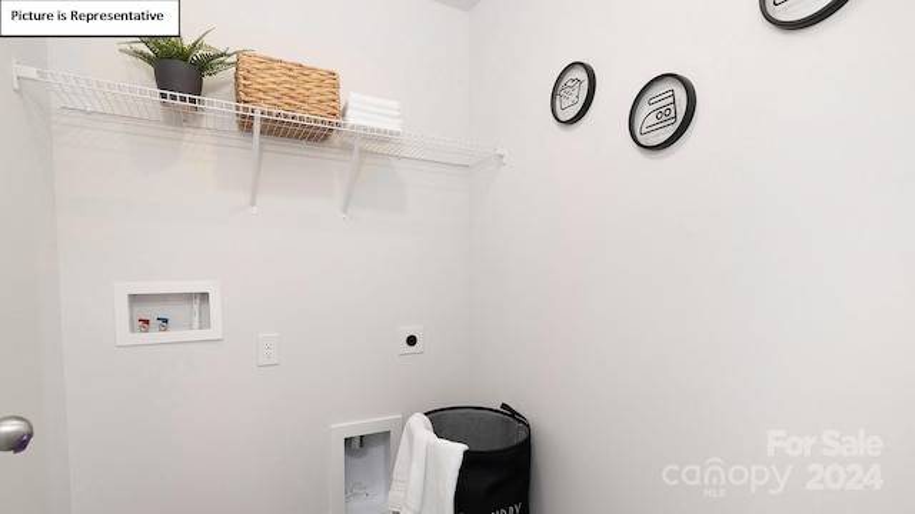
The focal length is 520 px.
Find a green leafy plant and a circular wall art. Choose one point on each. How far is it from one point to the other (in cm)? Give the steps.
Green leafy plant: at (183, 53), depth ≈ 173.3 cm
Circular wall art: at (662, 112), depth ≈ 158.9 cm
Gap across the image ≈ 155.6 cm
Depth gap = 173.3 - 158.9 = 14.4 cm
Distance = √(gap across the image² + depth gap²) = √(155.6² + 14.4²) = 156.3 cm
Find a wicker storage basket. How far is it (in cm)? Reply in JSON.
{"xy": [288, 96], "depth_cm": 185.9}
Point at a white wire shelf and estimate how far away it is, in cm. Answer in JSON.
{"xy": [253, 120], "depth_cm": 186.1}
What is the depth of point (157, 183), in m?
1.879
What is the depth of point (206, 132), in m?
1.949
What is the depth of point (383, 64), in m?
2.275
